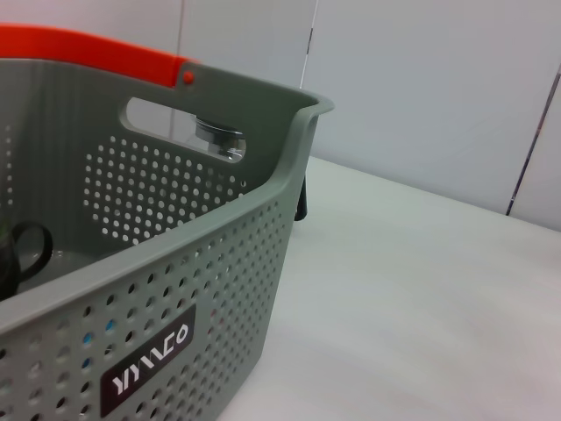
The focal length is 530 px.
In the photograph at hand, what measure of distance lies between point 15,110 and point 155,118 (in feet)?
0.654

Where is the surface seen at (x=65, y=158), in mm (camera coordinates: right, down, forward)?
(-172, -46, 444)

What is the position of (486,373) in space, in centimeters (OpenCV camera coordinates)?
(17.0, 12.7, 43.2)

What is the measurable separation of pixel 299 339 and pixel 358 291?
114 millimetres

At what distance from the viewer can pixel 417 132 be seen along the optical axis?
0.887 meters

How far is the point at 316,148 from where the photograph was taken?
3.187 ft

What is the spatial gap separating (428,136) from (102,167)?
0.598 metres

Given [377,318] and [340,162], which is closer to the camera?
[377,318]

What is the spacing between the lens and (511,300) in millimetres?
562

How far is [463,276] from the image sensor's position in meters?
0.596

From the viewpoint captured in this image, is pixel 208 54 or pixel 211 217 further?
pixel 208 54

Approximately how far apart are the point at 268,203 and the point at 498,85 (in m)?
0.681

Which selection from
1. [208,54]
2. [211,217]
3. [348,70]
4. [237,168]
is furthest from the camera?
[348,70]

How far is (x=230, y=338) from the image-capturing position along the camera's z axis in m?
0.294

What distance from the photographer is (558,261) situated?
691mm

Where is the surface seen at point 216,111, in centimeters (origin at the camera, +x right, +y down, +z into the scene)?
(-4.2, -7.4, 38.8)

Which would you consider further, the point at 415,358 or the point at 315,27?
the point at 315,27

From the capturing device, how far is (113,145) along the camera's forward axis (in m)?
0.433

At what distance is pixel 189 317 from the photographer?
0.239 m

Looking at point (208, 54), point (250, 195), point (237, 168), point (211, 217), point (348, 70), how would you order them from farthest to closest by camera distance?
1. point (348, 70)
2. point (208, 54)
3. point (237, 168)
4. point (250, 195)
5. point (211, 217)

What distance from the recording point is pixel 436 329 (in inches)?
18.93

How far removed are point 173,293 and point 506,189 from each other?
2.495ft

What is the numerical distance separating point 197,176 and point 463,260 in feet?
1.215
